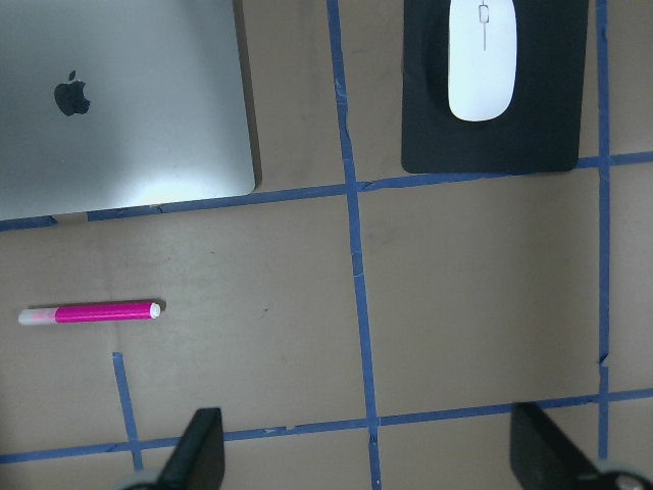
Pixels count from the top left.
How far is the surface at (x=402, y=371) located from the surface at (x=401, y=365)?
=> 0.006 meters
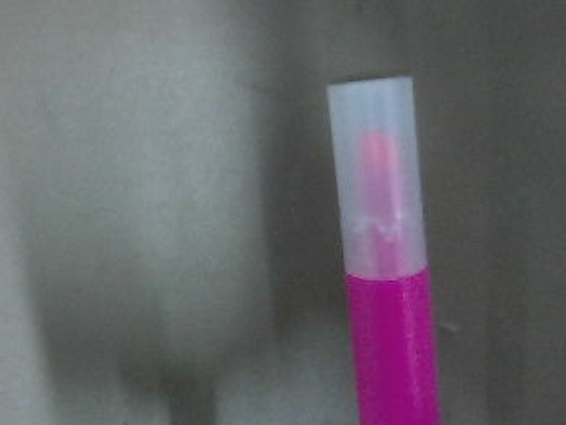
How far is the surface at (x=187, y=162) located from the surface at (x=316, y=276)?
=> 0.034 meters
